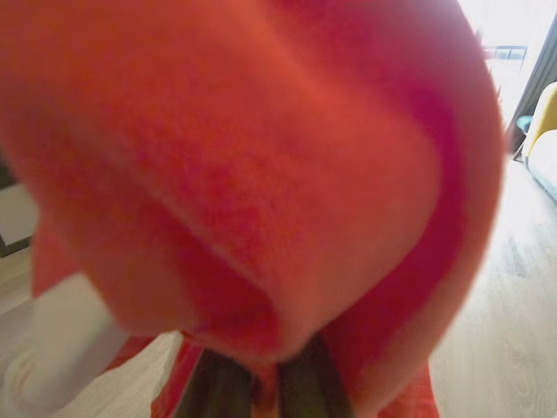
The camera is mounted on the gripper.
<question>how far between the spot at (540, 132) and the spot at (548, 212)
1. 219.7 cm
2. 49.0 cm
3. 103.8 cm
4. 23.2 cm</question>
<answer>3</answer>
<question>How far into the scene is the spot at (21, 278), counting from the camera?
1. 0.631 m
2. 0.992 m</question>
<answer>2</answer>
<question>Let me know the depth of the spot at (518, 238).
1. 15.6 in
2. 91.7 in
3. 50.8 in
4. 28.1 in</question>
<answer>3</answer>
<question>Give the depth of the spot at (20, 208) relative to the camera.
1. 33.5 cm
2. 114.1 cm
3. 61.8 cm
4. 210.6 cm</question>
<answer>2</answer>
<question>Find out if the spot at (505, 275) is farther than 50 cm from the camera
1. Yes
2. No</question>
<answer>1</answer>
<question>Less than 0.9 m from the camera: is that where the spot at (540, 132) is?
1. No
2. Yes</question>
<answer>1</answer>
